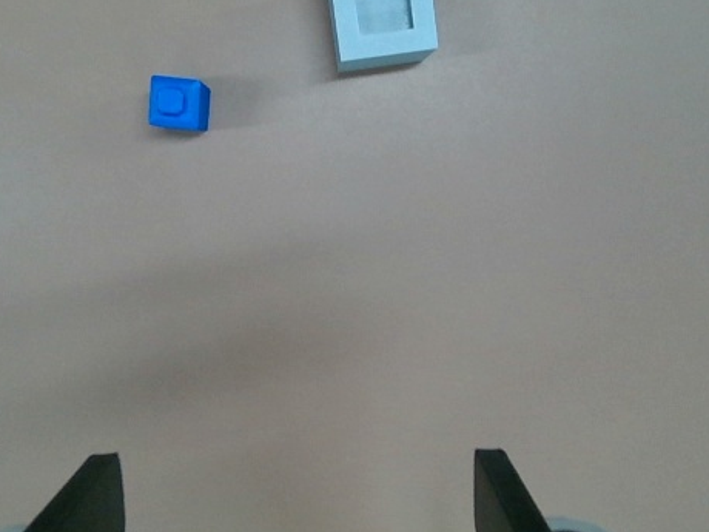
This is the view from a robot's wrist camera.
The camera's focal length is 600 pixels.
How far from the camera would you say the point at (614, 60) is in centimeters? Digits only.

62.1

Is the point at (208, 99) nearer to the point the photo was taken from than the point at (497, 435)?

Yes

The point at (691, 8) is how far from the camera in centimeters? Digits only.

61.5

how far is the point at (247, 74) from the point at (208, 99) in real life
[centimeters] Digits only.

4.9

